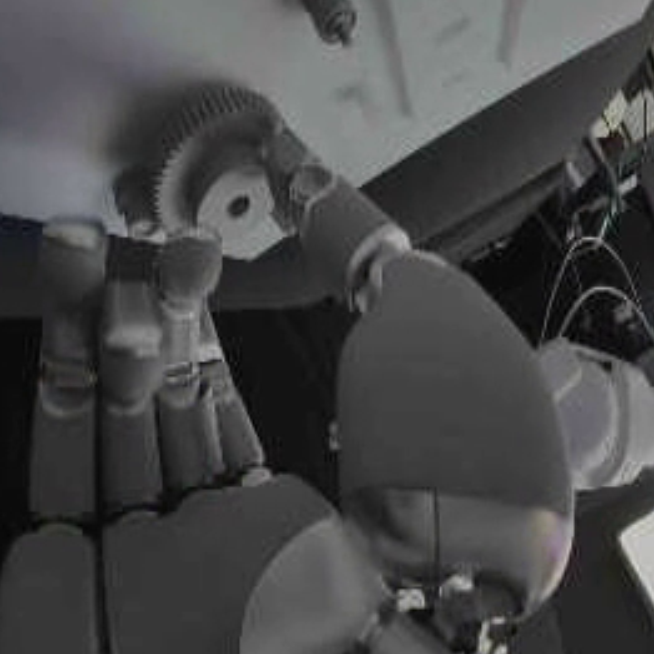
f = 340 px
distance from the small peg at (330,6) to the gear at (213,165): 6.6 cm
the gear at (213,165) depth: 12.1 cm
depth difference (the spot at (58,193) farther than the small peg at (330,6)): 2.4 cm
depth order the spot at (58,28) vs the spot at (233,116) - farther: The spot at (233,116)
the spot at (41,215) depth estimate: 11.1 cm
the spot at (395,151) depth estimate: 22.2 cm
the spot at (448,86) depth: 16.5 cm
